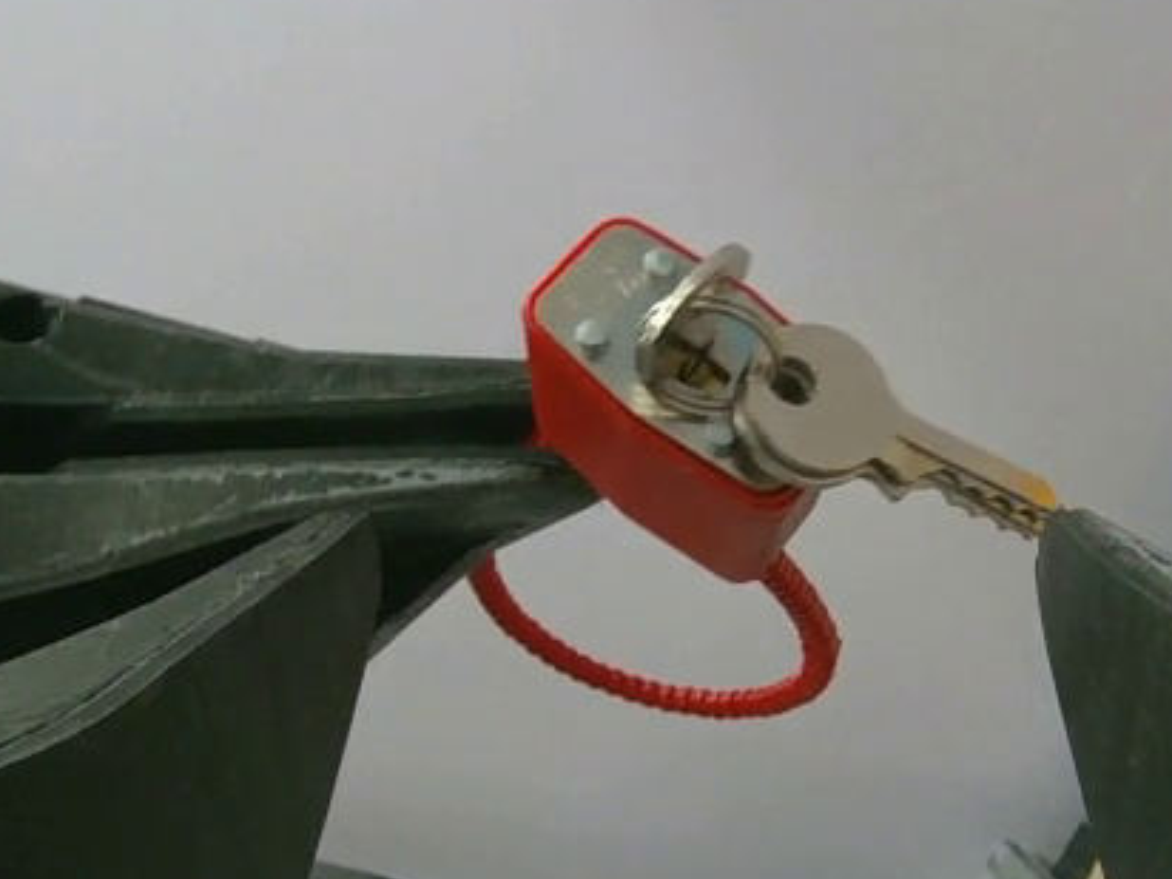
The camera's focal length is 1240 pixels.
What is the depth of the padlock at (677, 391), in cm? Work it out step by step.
True size ~ 3.4 cm
Edge pixels: (546, 275), (808, 507)
Size in the image = sqrt((808 - 546)**2 + (507 - 275)**2) = 350 px
Distance = focal length * true size / size in the image = 1240 * 3.4 / 350 = 12.0 cm
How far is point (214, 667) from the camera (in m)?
0.095
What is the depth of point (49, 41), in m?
0.629
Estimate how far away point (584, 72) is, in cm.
67.0
